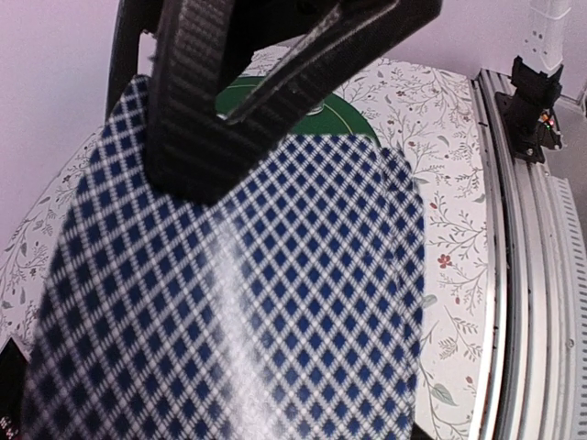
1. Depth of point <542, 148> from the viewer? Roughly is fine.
Depth: 42 cm.
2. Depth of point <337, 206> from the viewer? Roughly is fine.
Depth: 6 cm.
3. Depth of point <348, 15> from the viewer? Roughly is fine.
Depth: 6 cm.
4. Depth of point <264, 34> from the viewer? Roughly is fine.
Depth: 12 cm.
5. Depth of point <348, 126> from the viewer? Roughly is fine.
Depth: 47 cm.
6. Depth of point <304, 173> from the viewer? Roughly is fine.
Depth: 6 cm.
